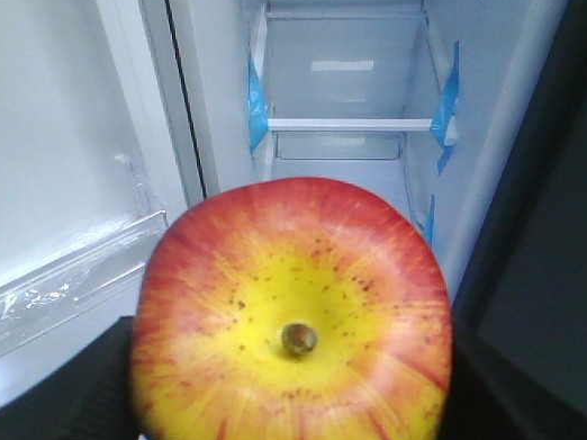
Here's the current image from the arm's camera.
camera-to-point [524, 74] minus camera-to-apple located at [292, 339]?
476 mm
Depth estimate for point [3, 162], please.
462 mm
Please estimate how far the apple located at [292, 339] lies from point [524, 74].
557 mm
